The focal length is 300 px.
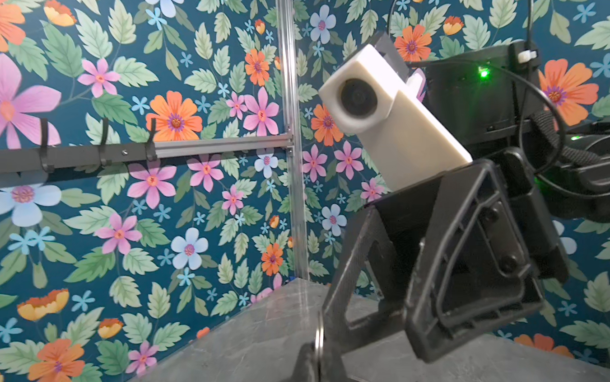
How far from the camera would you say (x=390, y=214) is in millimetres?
173

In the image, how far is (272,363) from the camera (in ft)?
1.925

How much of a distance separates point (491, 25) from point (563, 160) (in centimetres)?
50.0

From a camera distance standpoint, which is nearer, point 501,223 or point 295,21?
point 501,223

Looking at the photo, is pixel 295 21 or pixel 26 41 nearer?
pixel 26 41

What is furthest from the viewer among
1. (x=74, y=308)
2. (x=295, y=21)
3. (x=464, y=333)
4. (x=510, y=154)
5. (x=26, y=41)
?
(x=295, y=21)

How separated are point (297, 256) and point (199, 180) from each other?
0.400 m

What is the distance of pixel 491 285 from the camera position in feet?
0.428

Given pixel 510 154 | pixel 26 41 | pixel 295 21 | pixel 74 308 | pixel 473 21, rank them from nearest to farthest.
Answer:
pixel 510 154 → pixel 26 41 → pixel 74 308 → pixel 473 21 → pixel 295 21

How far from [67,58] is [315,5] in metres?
0.583

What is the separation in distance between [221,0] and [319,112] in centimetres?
35.0

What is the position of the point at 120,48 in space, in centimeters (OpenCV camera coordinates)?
(-33.7, -24.5, 57.3)

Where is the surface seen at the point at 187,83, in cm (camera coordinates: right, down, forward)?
(-25.6, -21.8, 67.3)

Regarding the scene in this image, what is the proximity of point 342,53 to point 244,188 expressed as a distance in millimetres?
422

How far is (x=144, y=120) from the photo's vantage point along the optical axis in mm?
613

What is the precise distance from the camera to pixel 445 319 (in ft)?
0.347

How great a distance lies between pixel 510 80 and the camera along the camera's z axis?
0.200m

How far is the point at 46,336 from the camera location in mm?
518

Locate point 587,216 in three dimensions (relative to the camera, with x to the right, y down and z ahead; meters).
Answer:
(0.186, 0.016, 0.189)

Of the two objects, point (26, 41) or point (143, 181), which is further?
point (143, 181)

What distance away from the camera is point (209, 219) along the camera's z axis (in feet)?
2.425

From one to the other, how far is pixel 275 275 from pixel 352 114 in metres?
0.797

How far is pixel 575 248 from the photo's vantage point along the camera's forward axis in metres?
0.547
